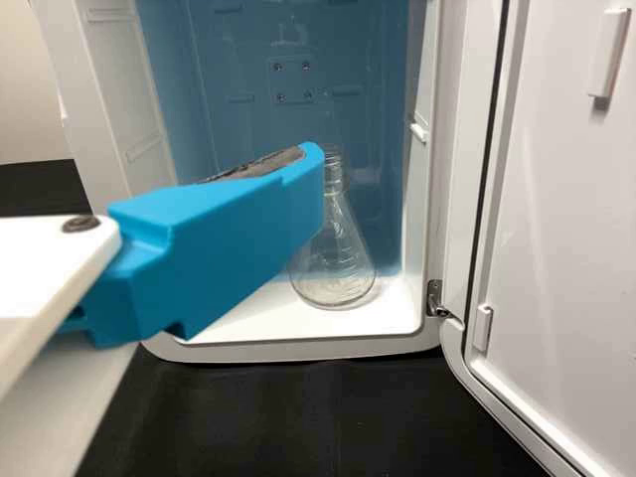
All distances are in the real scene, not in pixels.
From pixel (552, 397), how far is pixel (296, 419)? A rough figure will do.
Around 17 centimeters, point to point.
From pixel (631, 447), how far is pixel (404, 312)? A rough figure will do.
Around 18 centimeters, point to point.
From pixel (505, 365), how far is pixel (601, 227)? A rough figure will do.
Around 12 centimeters, point to point.
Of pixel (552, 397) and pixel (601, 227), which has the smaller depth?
Pixel (601, 227) sits closer.
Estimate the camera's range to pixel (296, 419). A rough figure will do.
Somewhere near 32 centimeters.
